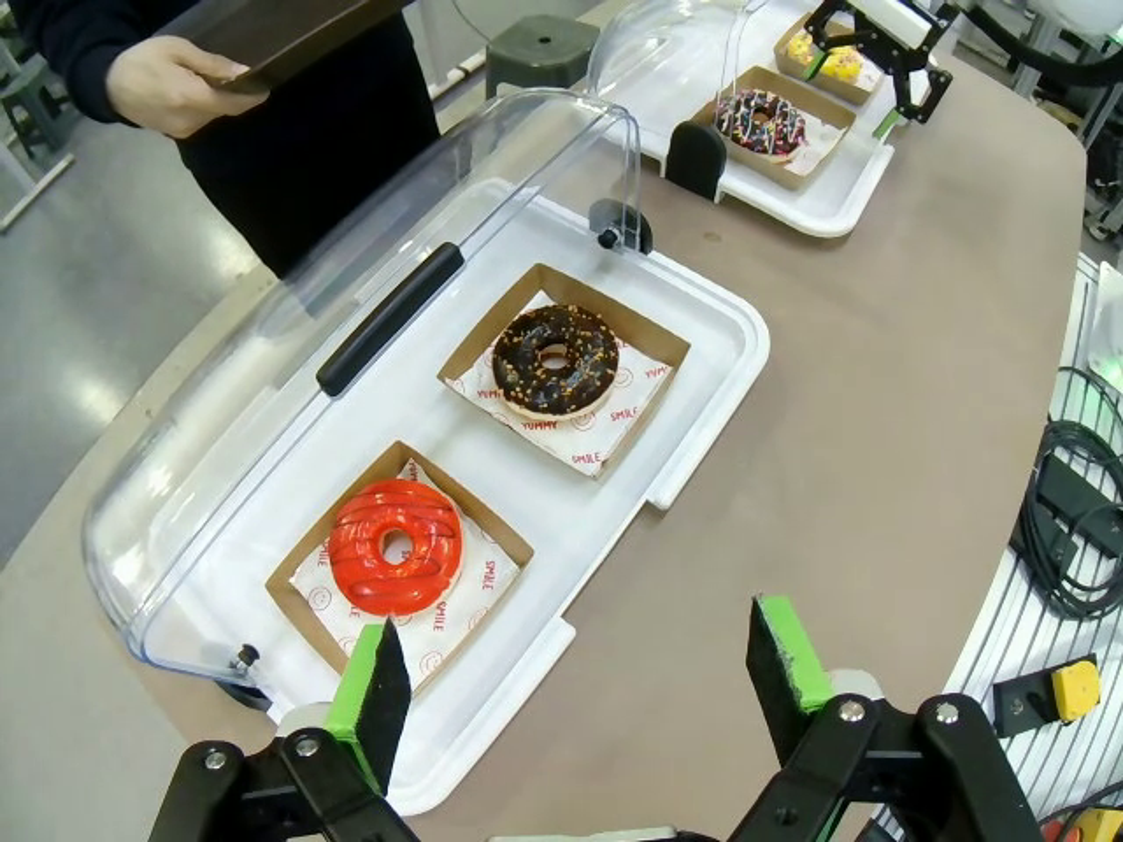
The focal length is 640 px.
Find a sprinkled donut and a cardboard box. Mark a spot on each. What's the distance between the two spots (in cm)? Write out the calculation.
Sprinkled donut: pixel (567, 334), depth ≈ 46.7 cm
Cardboard box: pixel (388, 465), depth ≈ 43.6 cm
Difference across the image ≈ 15.9 cm
Depth difference = 46.7 − 43.6 = 3.1 cm
Distance = √(difference across the image² + depth difference²) = √(15.9² + 3.1²) = 16.2 cm
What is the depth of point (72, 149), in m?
2.111
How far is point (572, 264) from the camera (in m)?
0.524
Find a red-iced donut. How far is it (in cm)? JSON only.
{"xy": [376, 586], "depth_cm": 39.3}
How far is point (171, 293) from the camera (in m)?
1.687
